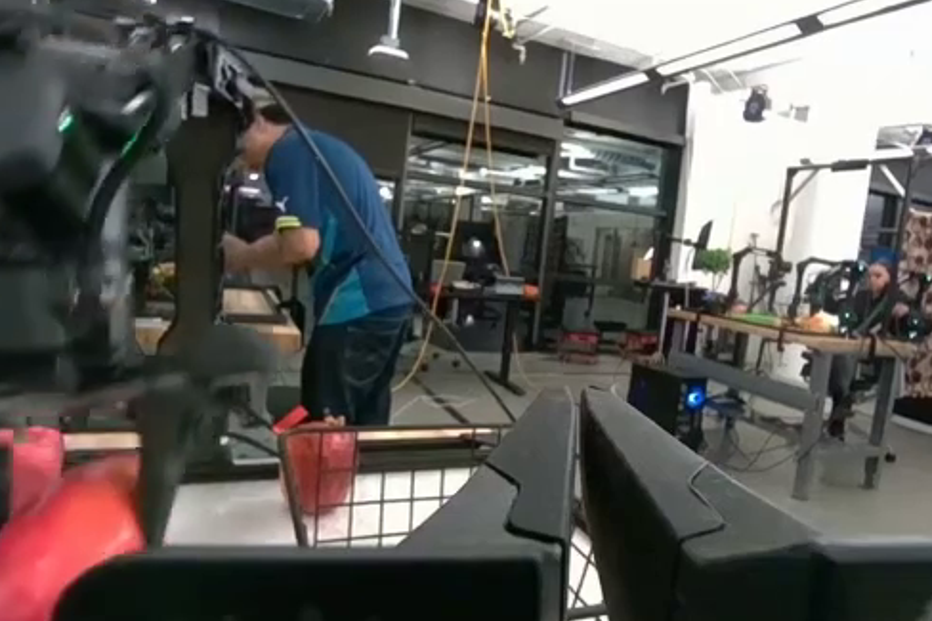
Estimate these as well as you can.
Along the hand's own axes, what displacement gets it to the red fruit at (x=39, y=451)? 23.0 centimetres to the left, 9.6 centimetres down and 13.8 centimetres forward
